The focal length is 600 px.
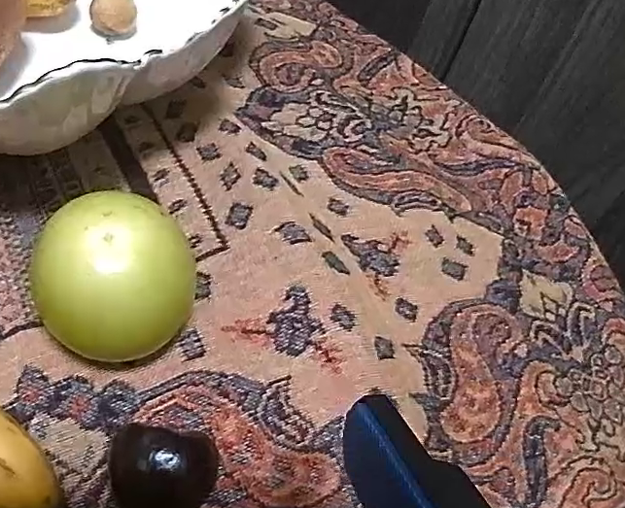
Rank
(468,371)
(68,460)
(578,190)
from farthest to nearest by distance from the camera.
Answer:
1. (578,190)
2. (468,371)
3. (68,460)

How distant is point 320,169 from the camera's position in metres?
0.244

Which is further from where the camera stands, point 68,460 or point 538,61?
point 538,61

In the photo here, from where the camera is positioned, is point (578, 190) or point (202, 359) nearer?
point (202, 359)

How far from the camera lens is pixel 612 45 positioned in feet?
0.944

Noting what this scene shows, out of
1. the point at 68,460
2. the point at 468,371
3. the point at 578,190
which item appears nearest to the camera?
the point at 68,460

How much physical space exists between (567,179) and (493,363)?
183 mm

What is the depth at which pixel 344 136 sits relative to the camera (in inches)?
10.07

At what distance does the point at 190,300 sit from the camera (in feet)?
0.532

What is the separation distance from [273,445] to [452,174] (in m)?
0.153

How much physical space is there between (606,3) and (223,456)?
0.960 feet

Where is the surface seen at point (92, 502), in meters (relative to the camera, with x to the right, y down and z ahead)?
(-0.055, 0.067, 0.142)

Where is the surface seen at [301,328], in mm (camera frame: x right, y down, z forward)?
(-3, 24, 190)

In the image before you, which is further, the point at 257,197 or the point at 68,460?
the point at 257,197

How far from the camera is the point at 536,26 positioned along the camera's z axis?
12.63 inches

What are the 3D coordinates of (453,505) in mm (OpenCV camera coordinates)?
(23, 38, 85)

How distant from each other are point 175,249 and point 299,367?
0.186 feet

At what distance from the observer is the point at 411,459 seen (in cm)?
9.6

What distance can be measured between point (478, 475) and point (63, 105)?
0.169 metres

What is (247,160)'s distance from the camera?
22.0cm

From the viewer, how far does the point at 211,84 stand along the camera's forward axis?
25.0 centimetres

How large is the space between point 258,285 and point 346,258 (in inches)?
1.38

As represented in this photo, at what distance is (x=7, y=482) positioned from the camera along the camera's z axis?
4.65 inches
